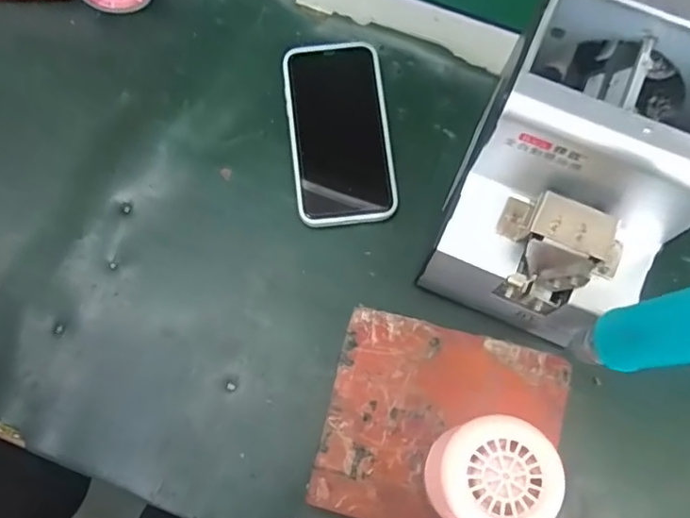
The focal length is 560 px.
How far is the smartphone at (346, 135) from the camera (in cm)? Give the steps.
Opposite edges: (329, 44), (350, 224)
Physical span across the line of sight ≈ 14.0 cm
Apparent span = sqrt((350 - 329)^2 + (224 - 44)^2) = 181 px
Distance from the camera = focal length * physical span / apparent span = 560 * 14.0 / 181 = 43.3 cm
